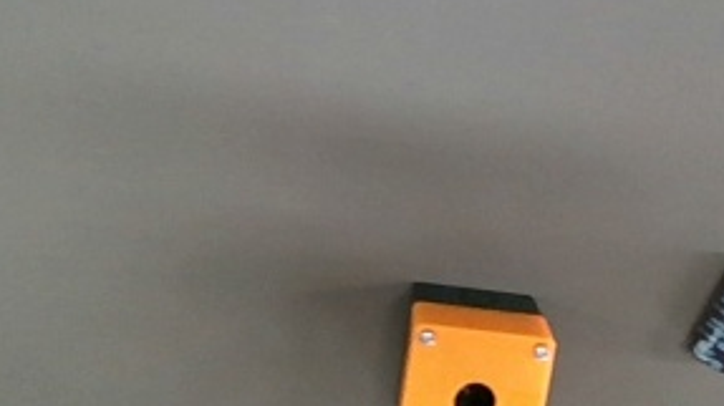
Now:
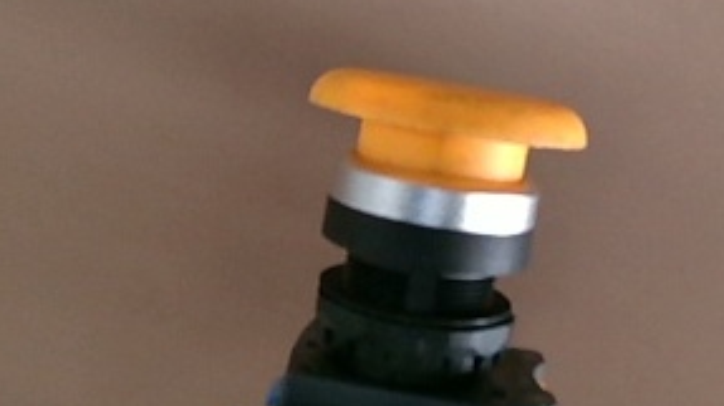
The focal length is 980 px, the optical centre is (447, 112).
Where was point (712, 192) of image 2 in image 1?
out of view
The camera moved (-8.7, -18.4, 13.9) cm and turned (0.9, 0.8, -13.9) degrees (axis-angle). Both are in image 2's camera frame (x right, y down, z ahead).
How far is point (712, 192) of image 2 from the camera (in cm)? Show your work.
Match in image 1: out of view, so can't triangulate
Depth by eye ≈ 36.7 cm
